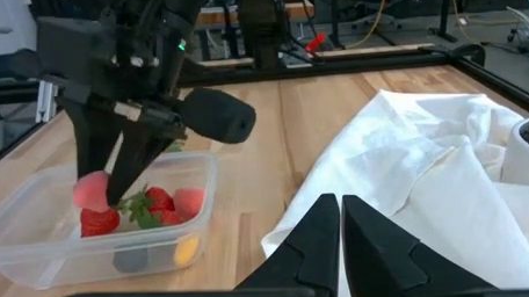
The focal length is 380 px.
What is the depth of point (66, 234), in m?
0.349
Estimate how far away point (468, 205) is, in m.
0.293
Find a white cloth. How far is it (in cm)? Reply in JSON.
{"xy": [413, 157], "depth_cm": 38.9}
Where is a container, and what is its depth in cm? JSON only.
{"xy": [88, 259], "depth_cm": 27.5}
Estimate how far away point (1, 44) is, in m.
2.632
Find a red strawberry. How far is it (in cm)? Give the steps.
Location: (99, 223)
Edges: (81, 223), (118, 223)
Size in the image = 118 − 81 = 37 px
True size ≈ 2.9 cm
Distance from the camera = focal length × true size ÷ size in the image = 380 × 2.9 ÷ 37 = 29.8 cm
